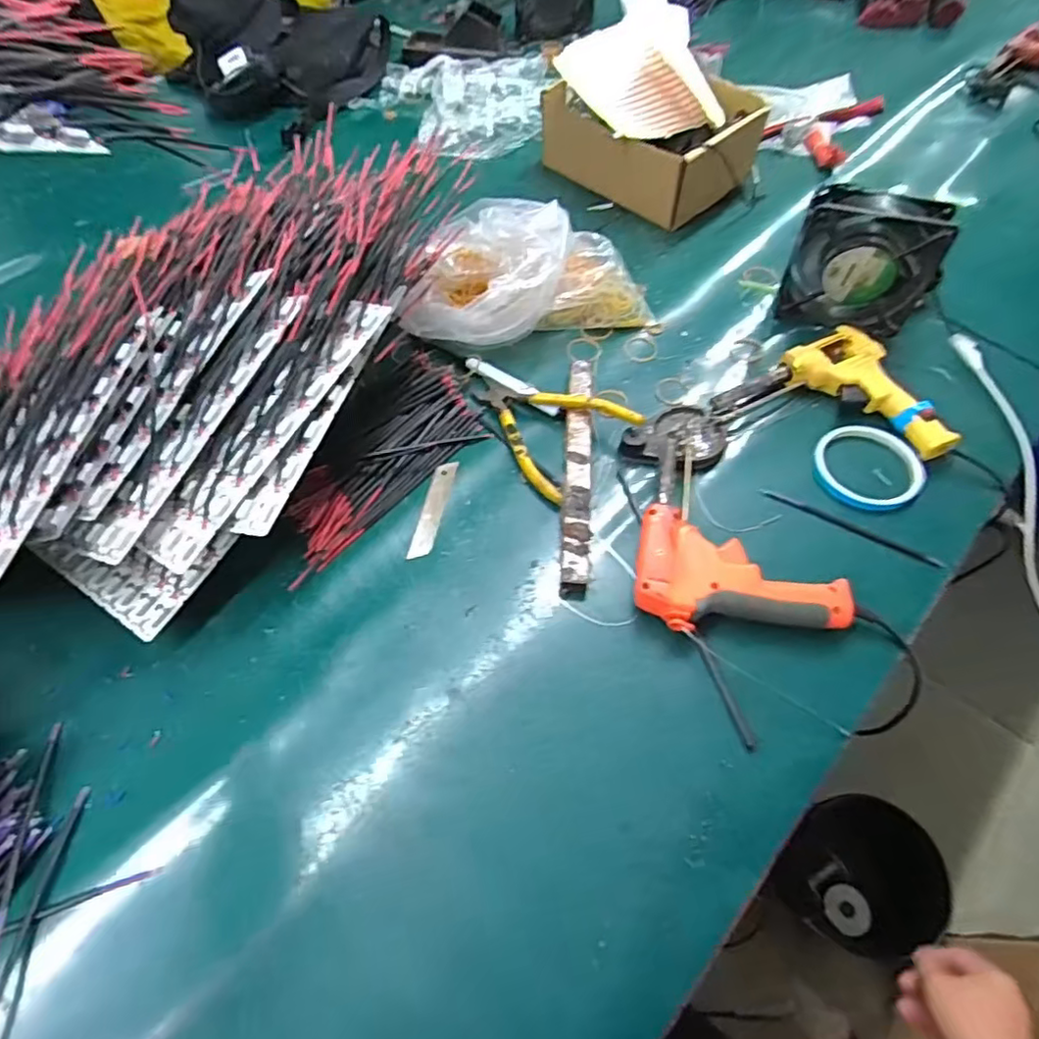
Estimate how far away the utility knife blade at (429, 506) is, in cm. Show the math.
Edge pixels: (449, 462), (416, 559)
Real size across the line of sight ≈ 8.5 cm
Size in the image = √((449 - 416)² + (559 - 462)²) = 102 px
Focal length ≈ 620 px
Depth = focal length × real size / size in the image = 620 × 8.5 / 102 = 51.7 cm
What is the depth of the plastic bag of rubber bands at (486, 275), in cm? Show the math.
Edge pixels: (407, 294), (557, 293)
Real size across the line of sight ≈ 14.4 cm
Size in the image = √((557 - 407)² + (294 - 293)²) = 150 px
Depth = focal length × real size / size in the image = 620 × 14.4 / 150 = 59.5 cm
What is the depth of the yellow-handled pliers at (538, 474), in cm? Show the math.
Edge pixels: (497, 419), (645, 419)
Real size across the line of sight ≈ 13.1 cm
Size in the image = 645 - 497 = 148 px
Depth = focal length × real size / size in the image = 620 × 13.1 / 148 = 54.9 cm
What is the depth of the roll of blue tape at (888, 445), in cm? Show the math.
Edge pixels: (813, 472), (926, 472)
Real size across the line of sight ≈ 9.7 cm
Size in the image = 926 - 813 = 113 px
Depth = focal length × real size / size in the image = 620 × 9.7 / 113 = 53.2 cm
